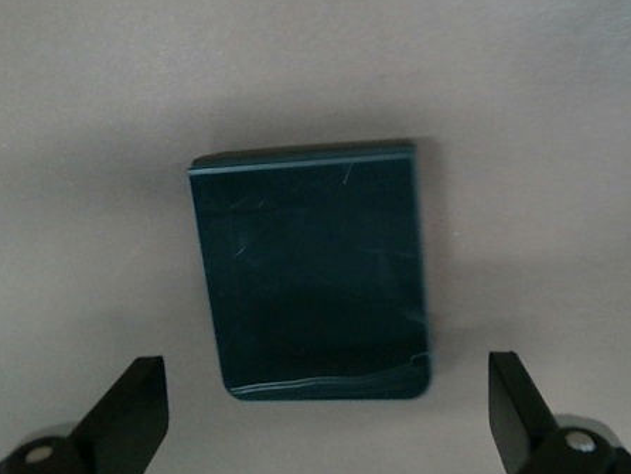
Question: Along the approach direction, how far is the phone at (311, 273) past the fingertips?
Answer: 1.0 centimeters

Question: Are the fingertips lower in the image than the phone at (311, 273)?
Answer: yes

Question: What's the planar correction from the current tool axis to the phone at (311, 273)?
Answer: left: 0.5 centimeters / up: 2.5 centimeters

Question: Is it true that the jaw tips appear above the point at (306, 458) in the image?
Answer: yes

